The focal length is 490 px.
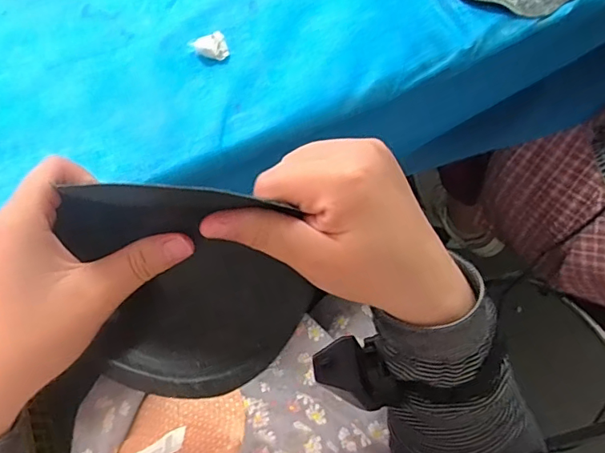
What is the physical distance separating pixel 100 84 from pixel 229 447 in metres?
0.309

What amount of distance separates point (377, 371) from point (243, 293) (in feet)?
0.335

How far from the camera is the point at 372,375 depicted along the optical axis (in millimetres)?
307

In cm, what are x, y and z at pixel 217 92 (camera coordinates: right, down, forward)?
(-7.3, -11.3, 41.5)

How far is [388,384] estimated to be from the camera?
0.995 ft

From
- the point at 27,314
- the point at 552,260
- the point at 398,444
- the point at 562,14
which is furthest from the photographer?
the point at 552,260

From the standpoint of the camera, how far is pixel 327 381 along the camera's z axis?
302 millimetres

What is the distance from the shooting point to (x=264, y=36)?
44.3 cm

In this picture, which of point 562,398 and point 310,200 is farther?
point 562,398

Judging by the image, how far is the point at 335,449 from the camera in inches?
15.43

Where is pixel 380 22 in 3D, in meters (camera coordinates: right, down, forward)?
(0.069, -0.186, 0.460)

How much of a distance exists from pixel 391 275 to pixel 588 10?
42.7cm

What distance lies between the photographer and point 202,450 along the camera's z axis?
368 millimetres

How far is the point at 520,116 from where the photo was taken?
703mm

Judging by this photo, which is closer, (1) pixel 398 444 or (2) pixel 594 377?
(1) pixel 398 444

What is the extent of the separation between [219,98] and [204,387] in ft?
0.844

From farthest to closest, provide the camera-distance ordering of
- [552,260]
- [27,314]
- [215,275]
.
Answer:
[552,260]
[215,275]
[27,314]

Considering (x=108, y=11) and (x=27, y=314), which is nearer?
(x=27, y=314)

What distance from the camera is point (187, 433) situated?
0.404 meters

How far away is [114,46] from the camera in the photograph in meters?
0.423

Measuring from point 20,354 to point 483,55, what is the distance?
0.458 m

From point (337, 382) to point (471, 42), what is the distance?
0.341 meters

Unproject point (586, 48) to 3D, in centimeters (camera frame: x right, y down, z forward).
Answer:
(30.8, -19.5, 57.1)
